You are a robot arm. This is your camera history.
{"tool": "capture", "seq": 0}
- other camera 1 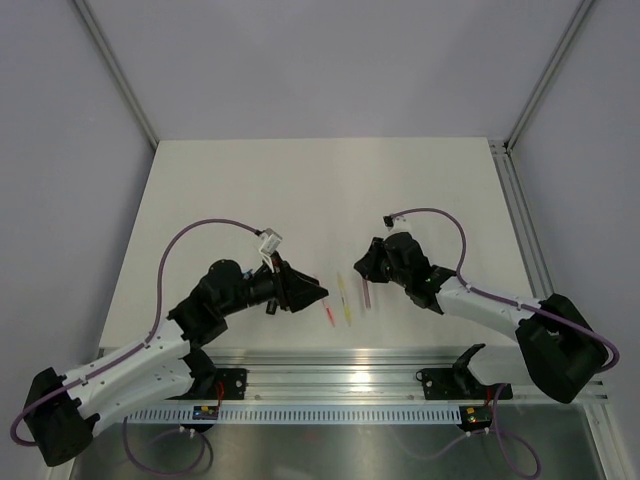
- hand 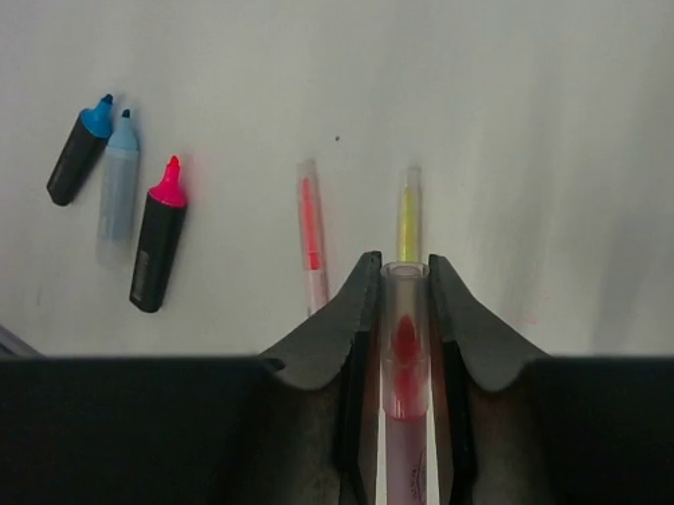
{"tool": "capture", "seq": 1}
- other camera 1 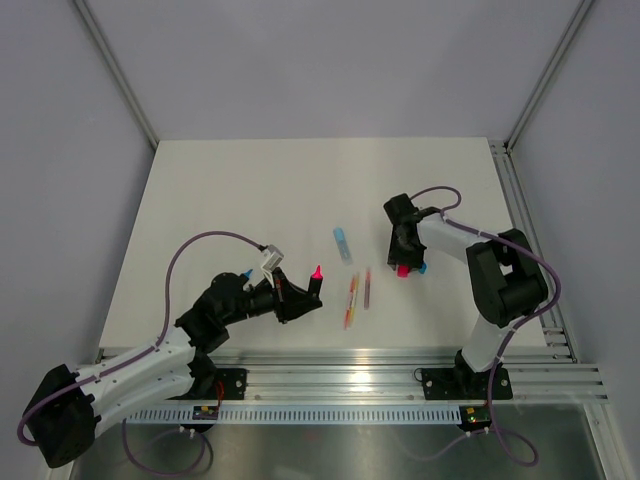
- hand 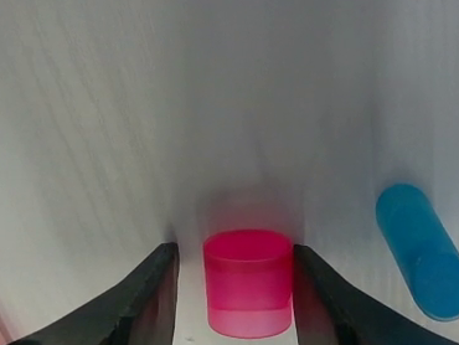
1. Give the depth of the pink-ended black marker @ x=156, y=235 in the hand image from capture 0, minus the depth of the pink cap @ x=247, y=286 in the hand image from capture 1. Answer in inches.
6.7 inches
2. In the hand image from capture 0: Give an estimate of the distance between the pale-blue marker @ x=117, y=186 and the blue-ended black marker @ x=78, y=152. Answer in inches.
1.9 inches
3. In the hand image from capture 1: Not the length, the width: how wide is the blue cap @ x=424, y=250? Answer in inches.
0.6 inches
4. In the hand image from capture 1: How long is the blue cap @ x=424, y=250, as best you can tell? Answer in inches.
1.6 inches
